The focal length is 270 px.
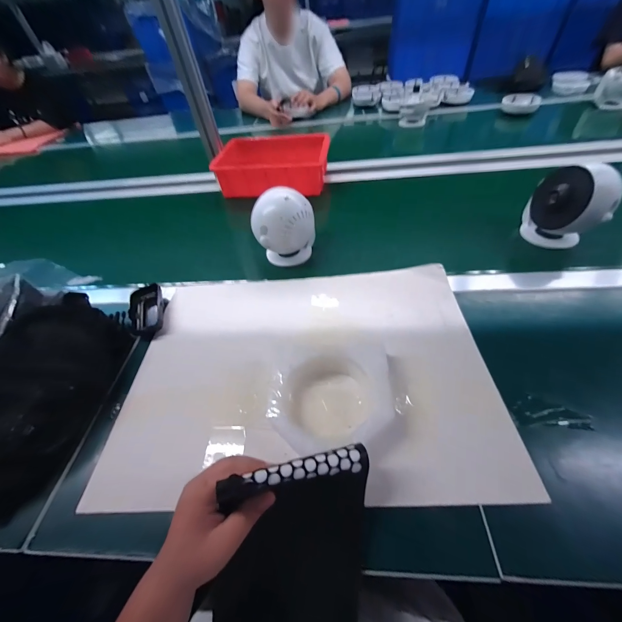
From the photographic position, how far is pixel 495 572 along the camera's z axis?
244 millimetres

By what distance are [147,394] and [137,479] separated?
0.105 meters

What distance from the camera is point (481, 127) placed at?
189.1 centimetres

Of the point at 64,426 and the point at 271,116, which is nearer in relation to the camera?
the point at 64,426

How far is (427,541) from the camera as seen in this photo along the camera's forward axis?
0.265 m

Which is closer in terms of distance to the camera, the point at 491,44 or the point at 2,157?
the point at 2,157

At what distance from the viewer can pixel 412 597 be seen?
336 millimetres

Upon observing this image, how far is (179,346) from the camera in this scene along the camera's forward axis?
429 millimetres

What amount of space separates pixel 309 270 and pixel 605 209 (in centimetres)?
64.2

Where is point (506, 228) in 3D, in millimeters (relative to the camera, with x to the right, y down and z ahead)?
(472, -200, 657)

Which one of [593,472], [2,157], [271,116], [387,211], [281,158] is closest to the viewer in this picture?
[593,472]

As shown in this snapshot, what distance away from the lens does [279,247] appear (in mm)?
494

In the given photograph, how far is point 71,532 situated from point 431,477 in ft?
1.344

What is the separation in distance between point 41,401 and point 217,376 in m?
0.215

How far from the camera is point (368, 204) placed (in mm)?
785

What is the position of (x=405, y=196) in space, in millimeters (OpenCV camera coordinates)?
(264, -319, 757)

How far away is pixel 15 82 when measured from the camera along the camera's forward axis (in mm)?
1237

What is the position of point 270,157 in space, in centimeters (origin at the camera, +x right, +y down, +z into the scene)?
(-10.5, -39.4, 69.8)

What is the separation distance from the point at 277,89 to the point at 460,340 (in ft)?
4.981

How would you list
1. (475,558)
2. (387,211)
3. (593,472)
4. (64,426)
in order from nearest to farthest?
(475,558) < (593,472) < (64,426) < (387,211)

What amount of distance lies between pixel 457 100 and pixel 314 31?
0.689 meters

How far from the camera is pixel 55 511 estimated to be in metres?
0.301

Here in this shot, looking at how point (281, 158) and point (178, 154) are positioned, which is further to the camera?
point (178, 154)
